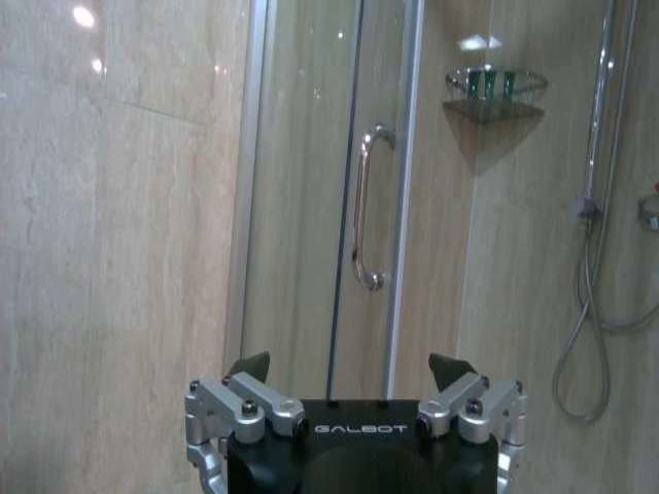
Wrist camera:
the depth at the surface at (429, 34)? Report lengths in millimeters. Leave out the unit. 999
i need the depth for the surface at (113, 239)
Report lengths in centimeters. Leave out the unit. 61.4
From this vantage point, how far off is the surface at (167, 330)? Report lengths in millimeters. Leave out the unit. 678
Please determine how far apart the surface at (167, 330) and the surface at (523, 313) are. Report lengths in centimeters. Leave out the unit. 98.5
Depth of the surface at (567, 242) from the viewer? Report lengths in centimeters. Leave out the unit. 92.8
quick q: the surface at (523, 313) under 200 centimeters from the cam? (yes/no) yes
